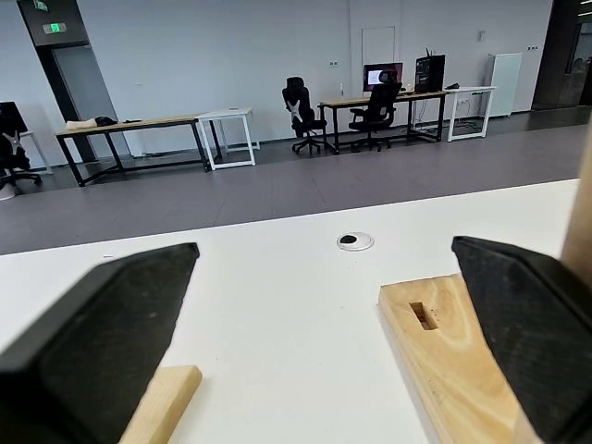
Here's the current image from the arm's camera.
[request] Please determine whether the spot at pixel column 520, row 403 is closer to the camera than the spot at pixel column 168, row 383.
[reply] Yep.
[request] Work out how far the spot at pixel column 542, row 393 is from the spot at pixel column 400, row 388. Use mm.
[reply] 196 mm.
[request] Find the depth of the spot at pixel column 542, row 393. Use mm.
[reply] 58 mm.
[request] Give the depth of the spot at pixel column 138, row 272 relative to the camera. Use mm.
[reply] 64 mm.
[request] depth check: the spot at pixel column 372, row 212 beyond the spot at pixel column 328, row 342?
[reply] Yep.
[request] Estimate depth: the spot at pixel column 400, row 388. Use mm.
[reply] 230 mm.
